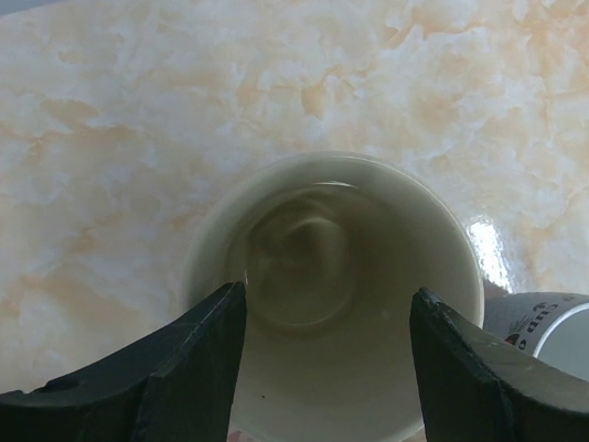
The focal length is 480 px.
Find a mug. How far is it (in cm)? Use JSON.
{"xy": [330, 232], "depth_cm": 27.5}
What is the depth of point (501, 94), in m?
0.29
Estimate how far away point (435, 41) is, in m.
0.29
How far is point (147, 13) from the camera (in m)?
0.27
